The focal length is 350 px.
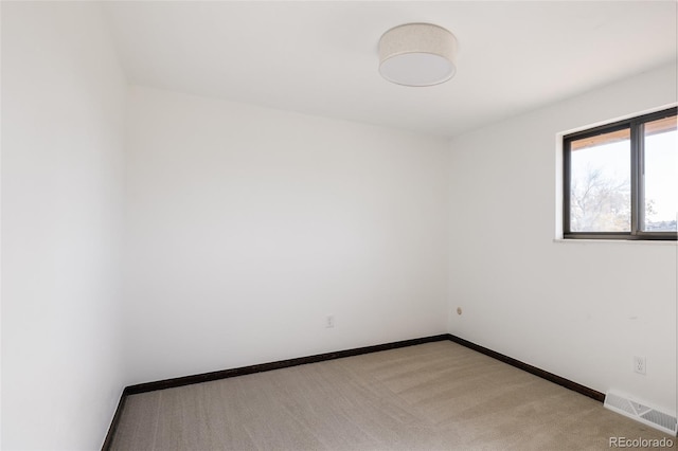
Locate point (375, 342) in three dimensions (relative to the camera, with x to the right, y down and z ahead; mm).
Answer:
(400, 1280, 3807)

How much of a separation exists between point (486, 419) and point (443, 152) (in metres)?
2.95

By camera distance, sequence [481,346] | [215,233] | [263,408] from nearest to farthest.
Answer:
1. [263,408]
2. [215,233]
3. [481,346]

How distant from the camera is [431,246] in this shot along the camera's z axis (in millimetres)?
4211

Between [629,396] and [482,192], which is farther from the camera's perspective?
[482,192]

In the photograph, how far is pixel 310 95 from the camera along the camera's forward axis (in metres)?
3.00

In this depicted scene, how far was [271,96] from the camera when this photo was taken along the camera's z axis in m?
3.02

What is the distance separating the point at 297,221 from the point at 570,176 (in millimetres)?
2522

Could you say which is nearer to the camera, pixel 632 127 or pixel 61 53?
pixel 61 53

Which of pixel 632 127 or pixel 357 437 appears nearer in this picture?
pixel 357 437

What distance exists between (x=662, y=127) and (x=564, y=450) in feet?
7.62

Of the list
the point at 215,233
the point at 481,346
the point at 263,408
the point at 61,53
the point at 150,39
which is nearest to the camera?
the point at 61,53

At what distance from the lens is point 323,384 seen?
9.61 ft

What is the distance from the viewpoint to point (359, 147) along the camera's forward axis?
12.3 feet

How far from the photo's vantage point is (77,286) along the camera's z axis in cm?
155

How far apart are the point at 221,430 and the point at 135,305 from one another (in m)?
1.21

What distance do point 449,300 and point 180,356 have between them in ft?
9.86

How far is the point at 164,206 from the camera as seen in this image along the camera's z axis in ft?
9.41

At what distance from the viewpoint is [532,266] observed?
3289 mm

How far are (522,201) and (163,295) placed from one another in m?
3.36

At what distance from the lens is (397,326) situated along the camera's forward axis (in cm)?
396

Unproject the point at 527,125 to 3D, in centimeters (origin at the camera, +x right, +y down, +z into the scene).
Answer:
(181, -96, 335)

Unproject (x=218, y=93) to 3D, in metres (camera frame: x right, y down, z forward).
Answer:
(-1.02, -1.12, 2.95)
